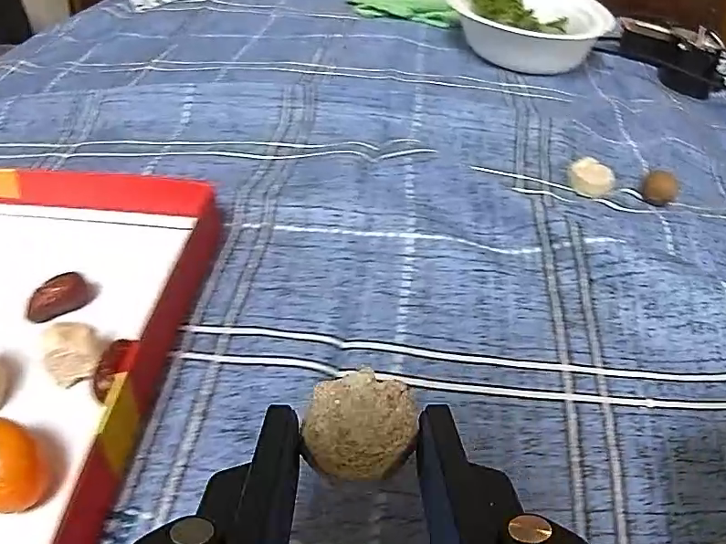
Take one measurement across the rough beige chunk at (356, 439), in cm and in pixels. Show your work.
Real size ~ 2.4 cm
Edge pixels: (346, 481), (373, 372)
Size in pixels = sqrt((373 - 346)**2 + (481 - 372)**2) = 112 px
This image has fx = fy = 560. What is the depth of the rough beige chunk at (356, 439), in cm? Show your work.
Distance = focal length * real size / size in pixels = 560 * 2.4 / 112 = 12.0 cm
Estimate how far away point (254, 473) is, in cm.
9.4
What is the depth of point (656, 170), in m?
0.325
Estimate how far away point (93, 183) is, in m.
0.265
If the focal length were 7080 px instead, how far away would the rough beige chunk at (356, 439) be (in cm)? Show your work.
Distance = focal length * real size / size in pixels = 7080 * 2.4 / 112 = 151.7 cm
